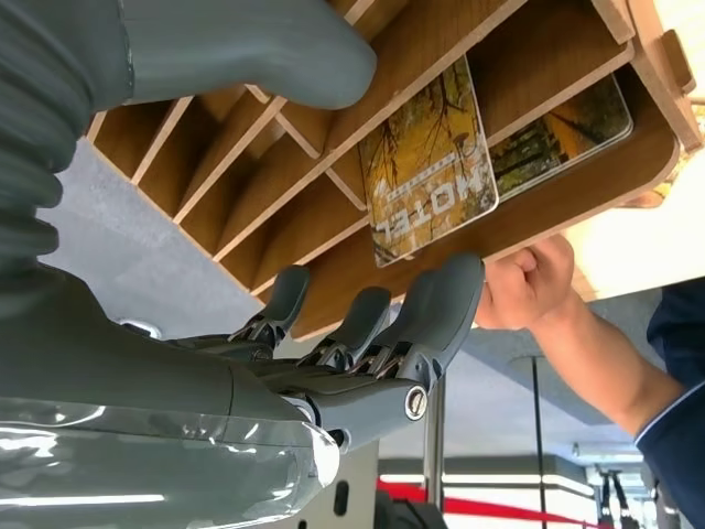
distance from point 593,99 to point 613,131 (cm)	1.2
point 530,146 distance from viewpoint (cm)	15.6
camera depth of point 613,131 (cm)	13.8
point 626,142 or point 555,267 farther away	point 555,267
